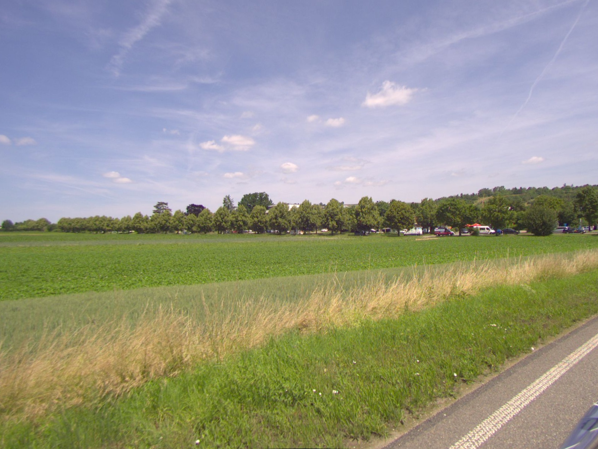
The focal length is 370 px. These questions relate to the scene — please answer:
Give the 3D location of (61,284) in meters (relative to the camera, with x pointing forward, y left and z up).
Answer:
(15.85, 9.96, -2.44)

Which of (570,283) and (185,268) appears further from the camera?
(185,268)

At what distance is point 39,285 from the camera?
16222mm

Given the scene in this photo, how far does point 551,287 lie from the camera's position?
24.7 feet

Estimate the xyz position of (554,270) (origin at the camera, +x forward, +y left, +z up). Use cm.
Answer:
(987, -689, -118)

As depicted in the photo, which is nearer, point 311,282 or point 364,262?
point 311,282

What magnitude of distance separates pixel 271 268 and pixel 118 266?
10.2 metres

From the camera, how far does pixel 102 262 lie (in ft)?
87.8

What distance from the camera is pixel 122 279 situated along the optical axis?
1844cm

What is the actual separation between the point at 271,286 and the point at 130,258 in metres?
22.4

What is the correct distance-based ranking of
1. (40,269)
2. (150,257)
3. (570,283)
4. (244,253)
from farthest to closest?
1. (244,253)
2. (150,257)
3. (40,269)
4. (570,283)

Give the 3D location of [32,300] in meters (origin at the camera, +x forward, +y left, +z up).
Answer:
(12.44, 8.76, -2.40)

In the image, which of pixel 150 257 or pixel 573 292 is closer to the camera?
pixel 573 292

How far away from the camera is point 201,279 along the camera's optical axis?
18.5 metres

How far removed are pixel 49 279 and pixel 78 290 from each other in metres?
4.57

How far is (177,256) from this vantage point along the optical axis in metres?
35.4

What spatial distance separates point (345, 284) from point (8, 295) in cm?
1255

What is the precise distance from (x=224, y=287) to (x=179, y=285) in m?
2.70

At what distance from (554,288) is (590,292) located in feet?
2.22

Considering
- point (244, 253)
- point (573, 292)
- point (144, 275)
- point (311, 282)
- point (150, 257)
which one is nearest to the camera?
point (573, 292)

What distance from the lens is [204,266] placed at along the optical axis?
25359 mm

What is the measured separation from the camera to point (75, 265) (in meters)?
25.4

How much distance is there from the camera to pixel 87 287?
16.1m
